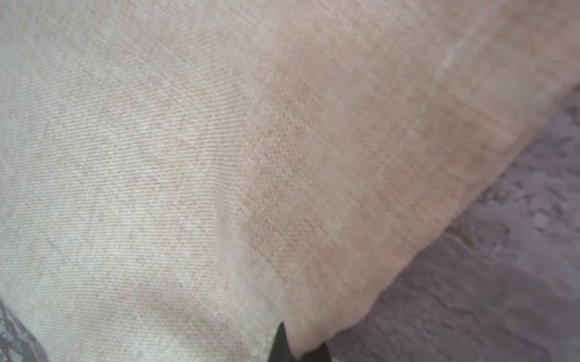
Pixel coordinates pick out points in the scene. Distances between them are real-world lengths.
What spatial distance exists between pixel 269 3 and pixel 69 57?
7.2 centimetres

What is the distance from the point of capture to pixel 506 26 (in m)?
0.064

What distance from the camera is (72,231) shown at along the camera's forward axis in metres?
0.115

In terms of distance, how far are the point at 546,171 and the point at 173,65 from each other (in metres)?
0.099

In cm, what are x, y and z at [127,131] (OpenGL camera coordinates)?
(-5.2, 1.5, -9.9)

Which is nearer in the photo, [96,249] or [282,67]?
[282,67]

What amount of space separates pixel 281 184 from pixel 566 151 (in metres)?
0.067

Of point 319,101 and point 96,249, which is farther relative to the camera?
point 96,249

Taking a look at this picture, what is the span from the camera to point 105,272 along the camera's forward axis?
0.113 metres

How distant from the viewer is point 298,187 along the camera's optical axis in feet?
0.282

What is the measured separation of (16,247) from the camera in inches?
5.05

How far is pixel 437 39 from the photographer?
6.8cm

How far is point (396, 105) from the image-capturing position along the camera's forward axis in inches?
2.92

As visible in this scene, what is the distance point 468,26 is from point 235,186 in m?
0.068

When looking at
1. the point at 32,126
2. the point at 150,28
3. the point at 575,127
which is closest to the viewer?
the point at 575,127

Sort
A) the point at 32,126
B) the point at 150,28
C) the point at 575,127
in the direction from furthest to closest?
the point at 32,126 → the point at 150,28 → the point at 575,127

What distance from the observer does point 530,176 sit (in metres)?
0.072

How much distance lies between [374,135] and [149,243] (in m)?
0.079

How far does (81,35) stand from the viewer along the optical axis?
0.097m

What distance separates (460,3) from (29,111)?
0.139 meters

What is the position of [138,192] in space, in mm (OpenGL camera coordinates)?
(-50, -3, -103)

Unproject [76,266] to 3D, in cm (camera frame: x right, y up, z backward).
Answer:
(-7.8, -2.9, -11.7)

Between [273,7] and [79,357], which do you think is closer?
[273,7]
